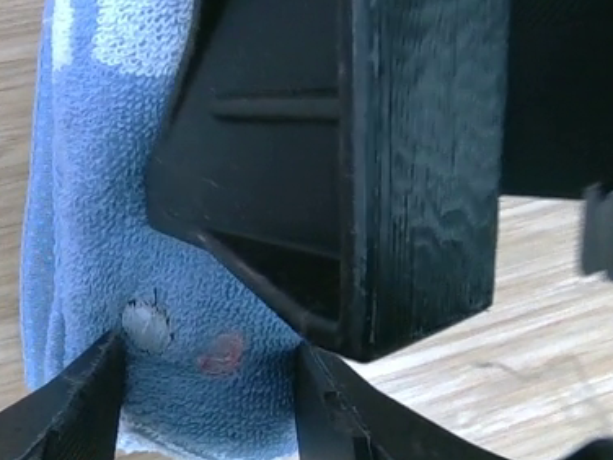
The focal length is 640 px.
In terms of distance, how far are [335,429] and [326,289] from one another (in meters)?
0.04

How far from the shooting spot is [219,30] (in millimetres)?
97

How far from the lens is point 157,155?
0.392ft

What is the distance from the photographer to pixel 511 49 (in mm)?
139

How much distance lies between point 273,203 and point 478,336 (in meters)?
0.13

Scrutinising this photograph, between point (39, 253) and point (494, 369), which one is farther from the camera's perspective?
point (494, 369)

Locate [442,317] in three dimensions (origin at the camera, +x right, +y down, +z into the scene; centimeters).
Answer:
(1.4, 0.9, 6.7)

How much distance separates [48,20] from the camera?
0.14m

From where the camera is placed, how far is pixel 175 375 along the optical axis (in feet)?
0.43

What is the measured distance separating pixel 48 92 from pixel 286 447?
9.9cm

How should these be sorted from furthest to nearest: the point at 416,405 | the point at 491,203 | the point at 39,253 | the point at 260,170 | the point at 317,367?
the point at 416,405 > the point at 39,253 > the point at 317,367 > the point at 260,170 > the point at 491,203

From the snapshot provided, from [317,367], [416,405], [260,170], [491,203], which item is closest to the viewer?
[491,203]

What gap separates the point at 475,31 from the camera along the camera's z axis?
2.50 inches

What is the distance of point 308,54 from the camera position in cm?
8.1

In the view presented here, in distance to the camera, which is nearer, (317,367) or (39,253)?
(317,367)

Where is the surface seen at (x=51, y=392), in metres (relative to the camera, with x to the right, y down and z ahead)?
(-0.042, 0.027, 0.101)

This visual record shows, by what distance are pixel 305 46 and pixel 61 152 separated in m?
0.07

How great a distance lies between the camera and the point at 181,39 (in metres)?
0.12

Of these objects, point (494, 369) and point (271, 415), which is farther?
point (494, 369)

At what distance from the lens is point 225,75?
97mm

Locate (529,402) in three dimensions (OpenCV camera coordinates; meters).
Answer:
(0.070, 0.055, 0.208)

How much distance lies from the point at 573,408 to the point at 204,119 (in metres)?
0.17
